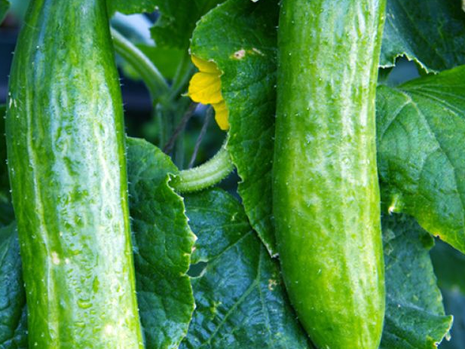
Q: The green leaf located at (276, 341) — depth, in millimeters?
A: 569 millimeters
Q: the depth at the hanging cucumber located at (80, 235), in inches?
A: 20.9 inches
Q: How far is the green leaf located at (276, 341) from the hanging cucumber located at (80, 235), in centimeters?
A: 9.8 centimeters
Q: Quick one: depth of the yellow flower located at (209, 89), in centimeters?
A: 59.4 centimeters
